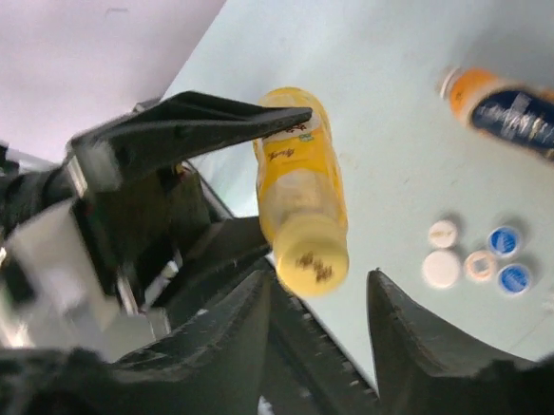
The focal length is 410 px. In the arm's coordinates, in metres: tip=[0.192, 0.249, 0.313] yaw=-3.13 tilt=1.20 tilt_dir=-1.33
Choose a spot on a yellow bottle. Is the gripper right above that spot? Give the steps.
Yellow bottle: at (299, 187)
Where the gripper would land: (336, 281)
Gap right in the picture ≈ -0.019 m
Gap up in the picture ≈ 0.043 m
Picture right, in the arm's axes = (cos(yaw), sin(yaw)) = (cos(-3.13), sin(-3.13)) = (-1.000, -0.012)
Picture up, in the arm's axes = (-sin(yaw), cos(yaw)) = (0.012, -1.000)
Move = gap right × picture right + gap up × picture up = -0.019 × (-1.000, -0.012) + 0.043 × (0.012, -1.000) = (0.020, -0.043) m
New position = tip + move = (0.192, 0.249) + (0.020, -0.043) = (0.212, 0.206) m
Length of the move = √(0.020² + (-0.043)²) = 0.047 m
Lined up (within 0.02 m)? 0.047 ≥ 0.02, so no
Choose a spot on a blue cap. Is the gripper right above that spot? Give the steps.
Blue cap: at (515, 274)
Where the gripper would land: (336, 281)
Gap right in the picture ≈ 0.039 m
Gap up in the picture ≈ 0.031 m
Picture right, in the arm's axes = (cos(yaw), sin(yaw)) = (cos(-3.13), sin(-3.13)) = (-1.000, -0.012)
Picture up, in the arm's axes = (-sin(yaw), cos(yaw)) = (0.012, -1.000)
Move = gap right × picture right + gap up × picture up = 0.039 × (-1.000, -0.012) + 0.031 × (0.012, -1.000) = (-0.039, -0.031) m
New position = tip + move = (0.192, 0.249) + (-0.039, -0.031) = (0.153, 0.218) m
Length of the move = √((-0.039)² + (-0.031)²) = 0.050 m
Lined up (within 0.02 m)? 0.050 ≥ 0.02, so no
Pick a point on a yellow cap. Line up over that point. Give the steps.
Yellow cap: at (311, 254)
Where the gripper would land: (336, 281)
Gap right in the picture ≈ -0.006 m
Gap up in the picture ≈ 0.010 m
Picture right, in the arm's axes = (cos(yaw), sin(yaw)) = (cos(-3.13), sin(-3.13)) = (-1.000, -0.012)
Picture up, in the arm's axes = (-sin(yaw), cos(yaw)) = (0.012, -1.000)
Move = gap right × picture right + gap up × picture up = -0.006 × (-1.000, -0.012) + 0.010 × (0.012, -1.000) = (0.006, -0.010) m
New position = tip + move = (0.192, 0.249) + (0.006, -0.010) = (0.198, 0.239) m
Length of the move = √(0.006² + (-0.010)²) = 0.012 m
Lined up before moving (within 0.02 m)? 0.012 < 0.02, so yes
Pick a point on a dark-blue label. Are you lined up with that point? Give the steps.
Dark-blue label: at (541, 125)
Where the gripper would land: (336, 281)
Gap right in the picture ≈ 0.079 m
Gap up in the picture ≈ 0.152 m
Picture right, in the arm's axes = (cos(yaw), sin(yaw)) = (cos(-3.13), sin(-3.13)) = (-1.000, -0.012)
Picture up, in the arm's axes = (-sin(yaw), cos(yaw)) = (0.012, -1.000)
Move = gap right × picture right + gap up × picture up = 0.079 × (-1.000, -0.012) + 0.152 × (0.012, -1.000) = (-0.077, -0.153) m
New position = tip + move = (0.192, 0.249) + (-0.077, -0.153) = (0.115, 0.096) m
Length of the move = √((-0.077)² + (-0.153)²) = 0.171 m
Lined up (within 0.02 m)? 0.171 ≥ 0.02, so no
